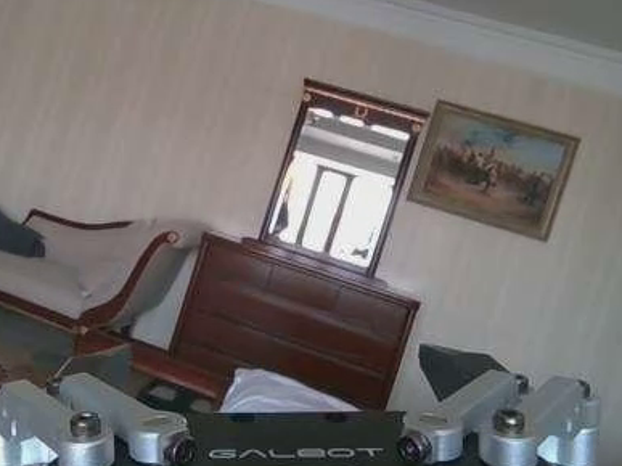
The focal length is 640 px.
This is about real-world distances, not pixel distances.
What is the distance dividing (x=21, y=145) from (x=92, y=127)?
1.554ft

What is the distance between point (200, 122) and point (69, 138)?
826mm

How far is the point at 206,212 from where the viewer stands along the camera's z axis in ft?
12.255

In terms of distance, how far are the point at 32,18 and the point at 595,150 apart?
11.187 feet

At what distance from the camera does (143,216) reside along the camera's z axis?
3752 mm

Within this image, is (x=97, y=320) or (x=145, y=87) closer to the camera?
(x=97, y=320)

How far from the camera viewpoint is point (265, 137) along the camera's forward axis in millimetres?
3725

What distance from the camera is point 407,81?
3.685 metres

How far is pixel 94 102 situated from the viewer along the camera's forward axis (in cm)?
376.9

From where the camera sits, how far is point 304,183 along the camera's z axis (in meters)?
3.683

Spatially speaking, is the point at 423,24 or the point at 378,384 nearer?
the point at 378,384

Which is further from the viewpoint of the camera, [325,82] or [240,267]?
[325,82]

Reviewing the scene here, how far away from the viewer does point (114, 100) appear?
3.764m

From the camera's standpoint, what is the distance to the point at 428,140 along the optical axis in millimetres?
3672

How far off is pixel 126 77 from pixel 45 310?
1.531 metres

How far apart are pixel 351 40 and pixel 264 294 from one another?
5.157 ft

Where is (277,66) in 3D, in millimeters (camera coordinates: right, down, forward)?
(-200, -983, 3724)

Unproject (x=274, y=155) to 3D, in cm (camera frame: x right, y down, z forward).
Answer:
(-21.9, -45.8, 372.2)

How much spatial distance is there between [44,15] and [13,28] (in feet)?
0.711

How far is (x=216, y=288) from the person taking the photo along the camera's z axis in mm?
3273

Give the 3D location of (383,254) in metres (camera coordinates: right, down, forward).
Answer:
(0.405, 0.122, 3.685)
